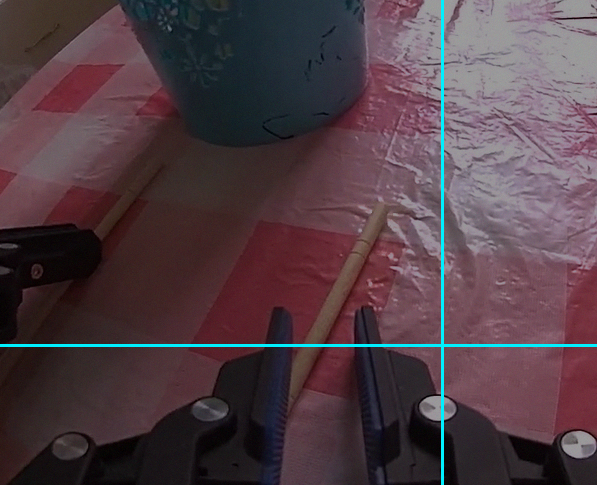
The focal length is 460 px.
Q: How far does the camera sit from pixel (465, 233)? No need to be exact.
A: Around 15 cm
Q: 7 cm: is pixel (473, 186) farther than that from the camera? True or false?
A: True
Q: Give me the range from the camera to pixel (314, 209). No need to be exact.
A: Around 17 cm
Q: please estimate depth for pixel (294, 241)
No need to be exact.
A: Around 16 cm
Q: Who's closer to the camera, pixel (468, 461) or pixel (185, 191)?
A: Pixel (468, 461)
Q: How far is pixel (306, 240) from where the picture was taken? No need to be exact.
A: Around 16 cm
